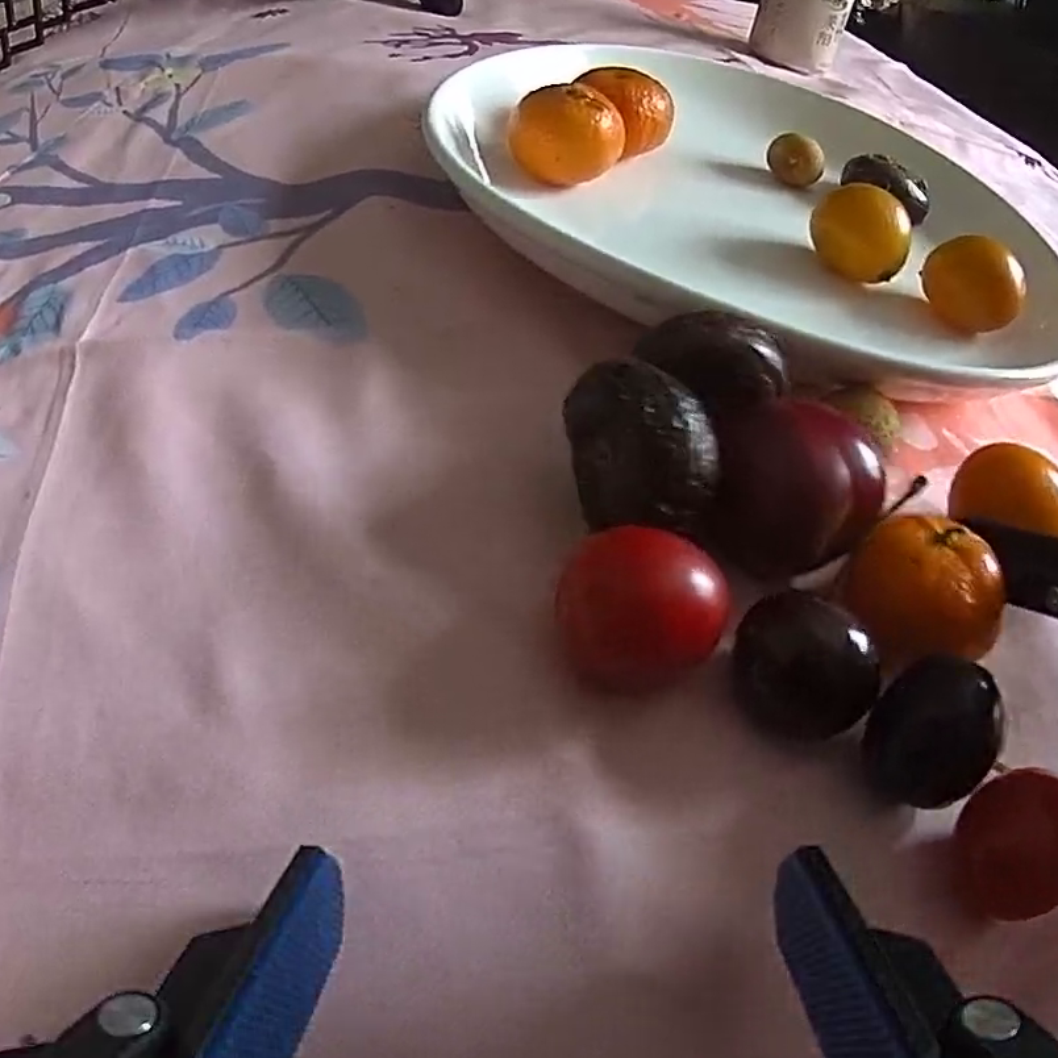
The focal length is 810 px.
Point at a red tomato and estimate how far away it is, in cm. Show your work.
Location: (638, 600)
Endpoints: (555, 609), (729, 609)
Size in pixels = 729 - 555 = 174 px
True size ≈ 3.2 cm
Depth = focal length × true size / size in pixels = 810 × 3.2 / 174 = 14.9 cm
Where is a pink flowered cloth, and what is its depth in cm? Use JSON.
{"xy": [83, 516], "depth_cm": 15.8}
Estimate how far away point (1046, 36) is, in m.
0.94
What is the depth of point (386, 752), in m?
0.14
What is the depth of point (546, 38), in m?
0.40
